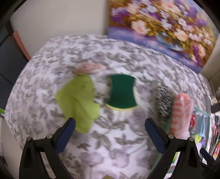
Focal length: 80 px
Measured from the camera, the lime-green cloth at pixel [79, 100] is 21.8 cm away.
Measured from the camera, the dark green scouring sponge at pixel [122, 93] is 21.0 cm away.
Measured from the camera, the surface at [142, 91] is 24.4 cm away.
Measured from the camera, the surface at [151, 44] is 32.2 cm away.
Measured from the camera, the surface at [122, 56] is 30.6 cm away.
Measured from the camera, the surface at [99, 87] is 25.1 cm away.
